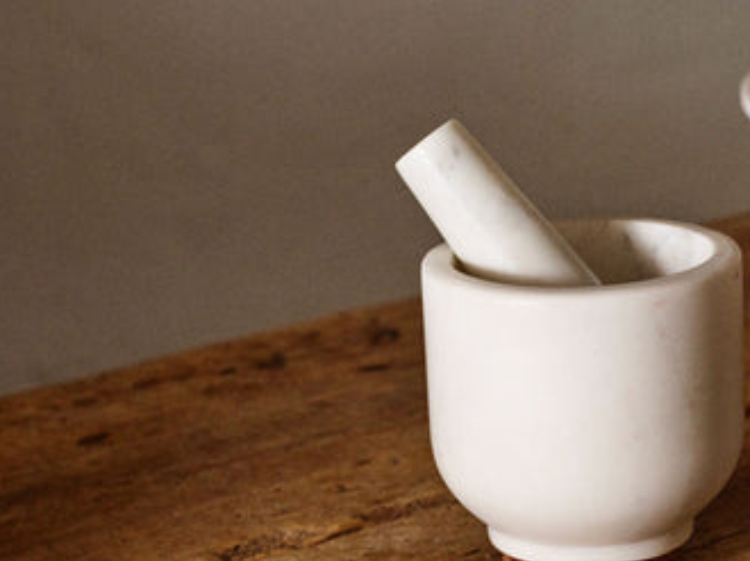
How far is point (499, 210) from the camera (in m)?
0.830
